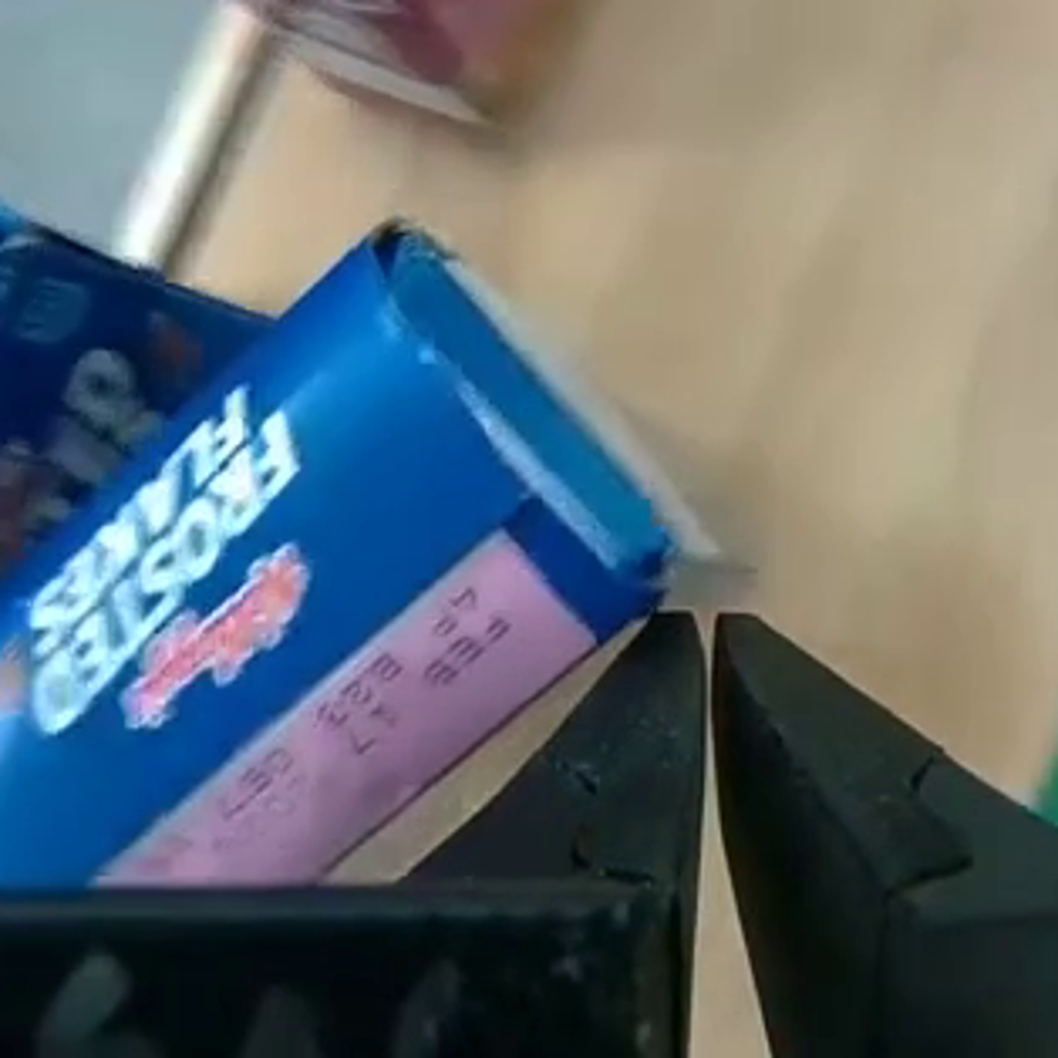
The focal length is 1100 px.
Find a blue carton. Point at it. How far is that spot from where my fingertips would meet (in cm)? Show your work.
Where the fingertips would meet: pixel (707, 659), depth ≈ 11.0 cm
Blue carton: pixel (382, 537), depth ≈ 8.9 cm
Ahead = object depth - fingertip depth = 8.9 - 11.0 = -2.1 cm
Right of the fingertips ≈ -2.8 cm
Down from the fingertips ≈ -1.3 cm
Straight-line distance = √(ahead² + right² + down²) = √((-2.1)² + (-2.8)² + (-1.3)²) = 3.7 cm
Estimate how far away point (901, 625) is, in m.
0.20
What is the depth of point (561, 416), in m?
0.10
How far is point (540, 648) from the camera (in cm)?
9.3
